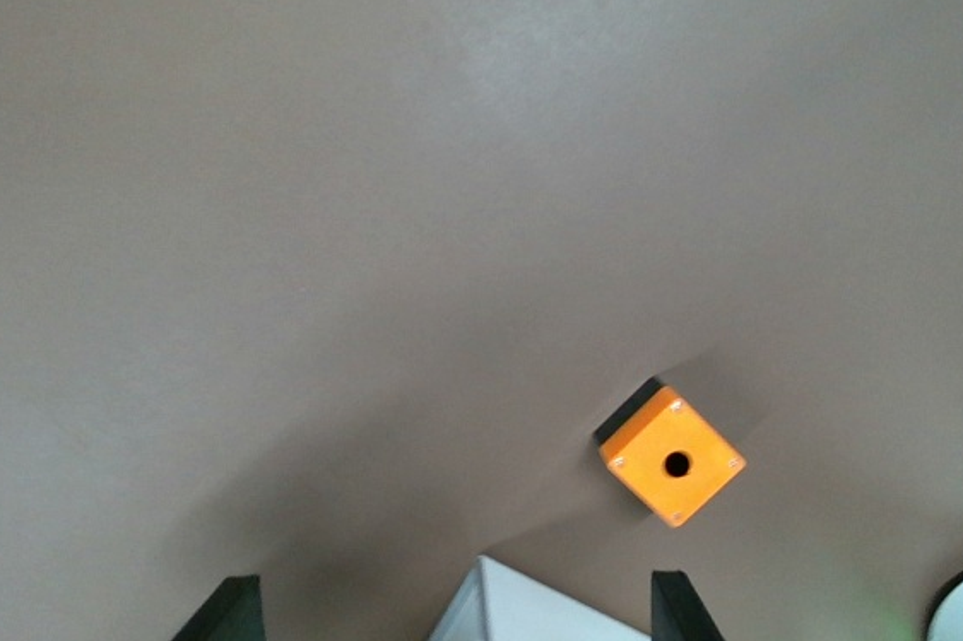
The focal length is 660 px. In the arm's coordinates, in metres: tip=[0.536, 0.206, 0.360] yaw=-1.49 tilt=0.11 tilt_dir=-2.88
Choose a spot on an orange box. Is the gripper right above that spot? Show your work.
Orange box: pixel (657, 443)
Going straight down, the gripper lands at: (472, 318)
Gap right in the picture ≈ 0.133 m
Gap up in the picture ≈ -0.084 m
Picture right, in the arm's axes = (cos(yaw), sin(yaw)) = (cos(-1.49), sin(-1.49)) = (0.081, -0.997)
Picture up, in the arm's axes = (-sin(yaw), cos(yaw)) = (0.997, 0.081)
Move = gap right × picture right + gap up × picture up = 0.133 × (0.081, -0.997) + (-0.084) × (0.997, 0.081) = (-0.073, -0.139) m
Goal = tip + move = (0.536, 0.206) + (-0.073, -0.139) = (0.463, 0.067) m
Distance to move = √((-0.073)² + (-0.139)²) = 0.157 m
Lined up (within 0.02 m)? 0.157 ≥ 0.02, so no
